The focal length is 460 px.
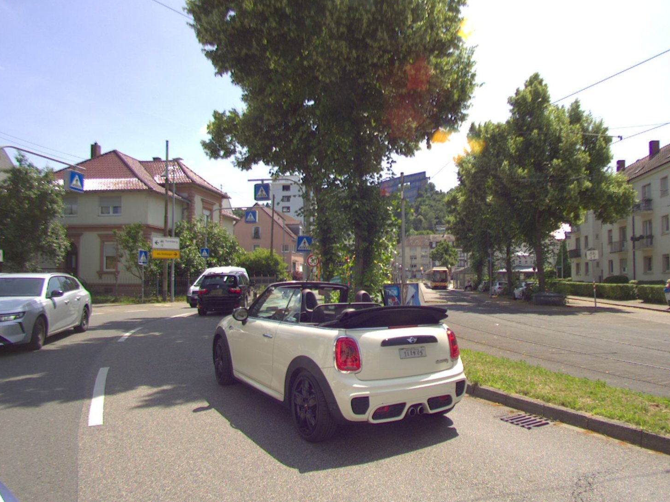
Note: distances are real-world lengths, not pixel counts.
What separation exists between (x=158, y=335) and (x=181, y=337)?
764mm

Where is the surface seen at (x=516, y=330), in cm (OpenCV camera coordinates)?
(551, 235, 1368)

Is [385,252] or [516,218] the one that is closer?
[385,252]

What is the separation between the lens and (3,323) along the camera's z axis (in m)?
8.65

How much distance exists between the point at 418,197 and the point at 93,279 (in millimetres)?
30406

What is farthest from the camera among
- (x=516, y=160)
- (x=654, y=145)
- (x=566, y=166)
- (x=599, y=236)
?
(x=599, y=236)

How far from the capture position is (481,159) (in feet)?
91.0

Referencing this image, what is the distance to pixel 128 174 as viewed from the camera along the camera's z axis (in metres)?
34.9

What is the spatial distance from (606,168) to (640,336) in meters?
16.3

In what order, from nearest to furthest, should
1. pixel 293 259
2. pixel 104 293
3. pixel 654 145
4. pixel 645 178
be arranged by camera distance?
1. pixel 104 293
2. pixel 645 178
3. pixel 654 145
4. pixel 293 259

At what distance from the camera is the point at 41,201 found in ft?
89.7

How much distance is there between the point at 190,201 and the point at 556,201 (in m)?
26.4

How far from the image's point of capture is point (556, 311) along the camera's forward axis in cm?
2087

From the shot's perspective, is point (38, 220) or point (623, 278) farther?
point (623, 278)

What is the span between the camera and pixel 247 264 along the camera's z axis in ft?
161

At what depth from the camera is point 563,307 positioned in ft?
76.5

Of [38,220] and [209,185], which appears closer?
[38,220]

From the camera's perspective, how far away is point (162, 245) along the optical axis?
91.9 ft

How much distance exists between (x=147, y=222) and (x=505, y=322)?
25.3m

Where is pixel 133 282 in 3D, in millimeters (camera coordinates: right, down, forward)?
(-13729, 2122, 32173)

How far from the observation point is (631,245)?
39.6m

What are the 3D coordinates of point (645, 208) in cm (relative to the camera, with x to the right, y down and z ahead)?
(2502, -332, 3594)

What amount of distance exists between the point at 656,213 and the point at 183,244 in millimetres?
36310
